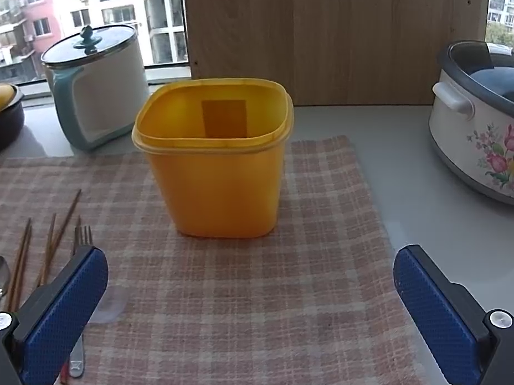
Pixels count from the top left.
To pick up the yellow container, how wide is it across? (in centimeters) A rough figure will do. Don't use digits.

twelve centimetres

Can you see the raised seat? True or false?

false

